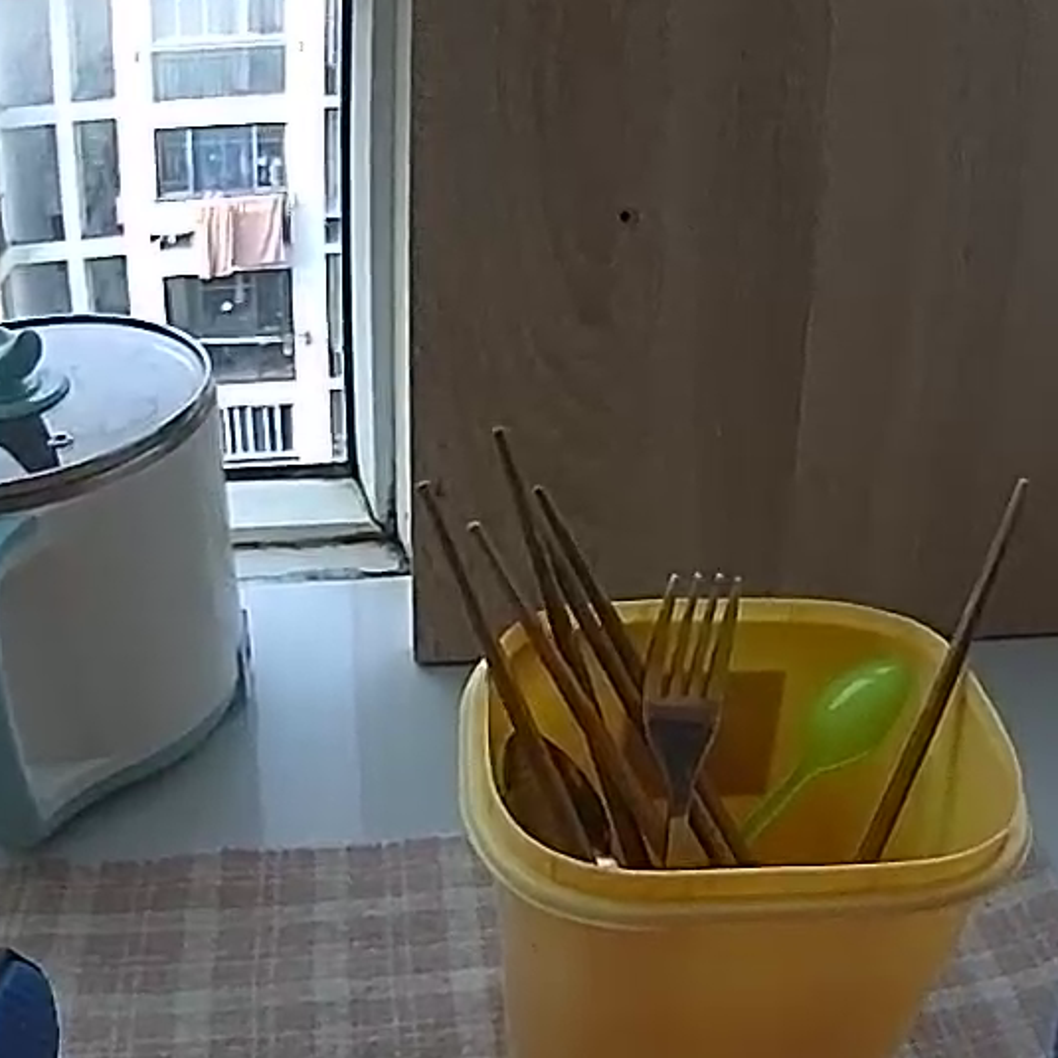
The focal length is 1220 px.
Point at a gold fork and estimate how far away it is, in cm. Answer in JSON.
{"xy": [699, 610], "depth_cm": 35.6}
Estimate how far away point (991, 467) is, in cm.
56.3
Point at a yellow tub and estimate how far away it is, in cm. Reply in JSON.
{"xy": [732, 1001], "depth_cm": 29.6}
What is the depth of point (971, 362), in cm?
53.8
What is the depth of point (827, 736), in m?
0.358
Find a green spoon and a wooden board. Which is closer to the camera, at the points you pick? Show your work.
Green spoon: pixel (863, 699), depth ~ 35.8 cm
Wooden board: pixel (863, 153), depth ~ 48.7 cm
Depths: 35.8 < 48.7
Closer to the camera: green spoon
